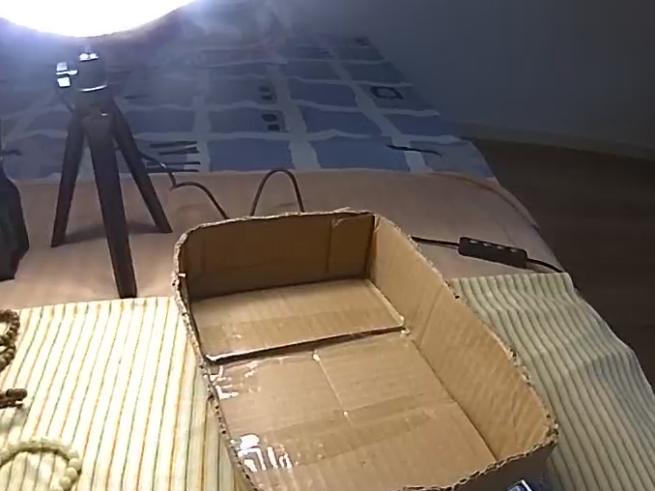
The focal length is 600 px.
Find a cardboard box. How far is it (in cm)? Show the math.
Position in the image: (376, 413)
Endpoints: (216, 410), (483, 323)
Apparent span = √((483 - 216)² + (410 - 323)²) = 281 px
Actual span ≈ 18.2 cm
Distance = focal length · actual span / apparent span = 600 · 18.2 / 281 = 38.9 cm
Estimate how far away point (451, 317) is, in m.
0.388
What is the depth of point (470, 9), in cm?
153.7
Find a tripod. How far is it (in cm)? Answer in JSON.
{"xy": [97, 121], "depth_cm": 45.6}
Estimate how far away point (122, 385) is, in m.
0.402
